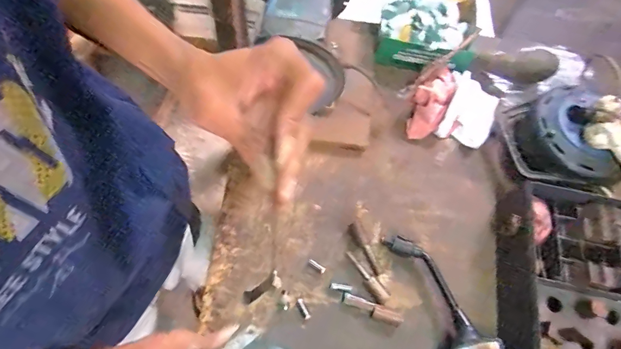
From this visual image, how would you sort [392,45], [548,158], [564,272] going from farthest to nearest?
1. [392,45]
2. [548,158]
3. [564,272]

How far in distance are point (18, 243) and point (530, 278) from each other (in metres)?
0.54

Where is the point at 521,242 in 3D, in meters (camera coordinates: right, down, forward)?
(0.281, 0.091, 0.496)

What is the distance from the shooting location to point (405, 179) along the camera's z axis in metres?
0.58

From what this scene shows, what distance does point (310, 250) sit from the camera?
52.6 centimetres

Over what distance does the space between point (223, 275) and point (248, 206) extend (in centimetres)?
10.1

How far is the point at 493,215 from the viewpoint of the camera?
0.53 m

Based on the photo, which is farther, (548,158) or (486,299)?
(548,158)

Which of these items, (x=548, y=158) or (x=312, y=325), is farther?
(x=548, y=158)

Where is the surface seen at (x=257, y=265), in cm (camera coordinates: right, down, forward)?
(-7.3, 12.5, 51.2)

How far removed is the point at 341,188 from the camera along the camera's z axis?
0.56 metres

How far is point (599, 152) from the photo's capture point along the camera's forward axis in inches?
20.98

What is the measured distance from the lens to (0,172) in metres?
0.20

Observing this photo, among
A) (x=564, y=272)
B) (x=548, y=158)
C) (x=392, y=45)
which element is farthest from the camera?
(x=392, y=45)

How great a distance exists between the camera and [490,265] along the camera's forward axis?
513 mm

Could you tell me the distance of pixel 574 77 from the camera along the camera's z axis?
639 millimetres

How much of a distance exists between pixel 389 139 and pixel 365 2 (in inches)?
50.24

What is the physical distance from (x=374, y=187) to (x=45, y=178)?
43.1cm

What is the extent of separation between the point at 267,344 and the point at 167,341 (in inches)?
5.18

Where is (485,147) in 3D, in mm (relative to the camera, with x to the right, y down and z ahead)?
(286, -45, 610)

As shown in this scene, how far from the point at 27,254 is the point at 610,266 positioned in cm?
61.5

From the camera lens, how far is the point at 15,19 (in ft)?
0.68
